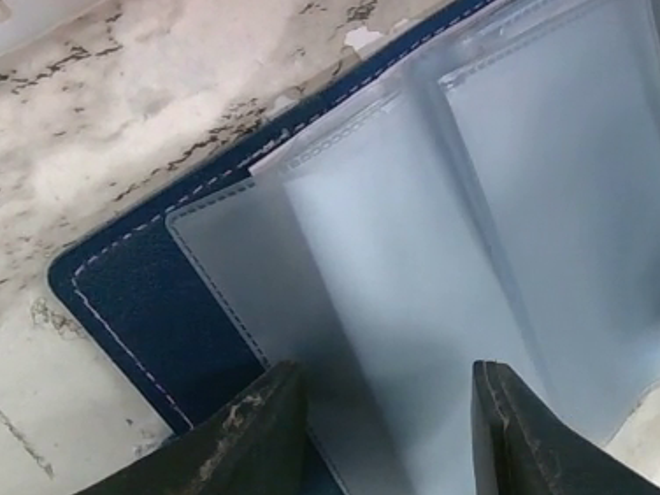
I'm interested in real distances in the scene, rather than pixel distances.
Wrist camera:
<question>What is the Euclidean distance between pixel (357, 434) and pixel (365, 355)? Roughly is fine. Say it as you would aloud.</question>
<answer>Nineteen millimetres.</answer>
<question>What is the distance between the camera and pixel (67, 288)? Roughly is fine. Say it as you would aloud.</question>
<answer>One hundred forty-two millimetres.</answer>
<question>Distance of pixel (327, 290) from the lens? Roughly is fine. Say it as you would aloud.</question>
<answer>One hundred forty-four millimetres.</answer>
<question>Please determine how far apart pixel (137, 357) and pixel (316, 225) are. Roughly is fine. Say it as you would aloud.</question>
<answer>Forty-three millimetres.</answer>
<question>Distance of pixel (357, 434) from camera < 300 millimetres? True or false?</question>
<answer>True.</answer>
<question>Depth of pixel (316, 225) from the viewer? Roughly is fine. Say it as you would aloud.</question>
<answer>One hundred forty millimetres.</answer>
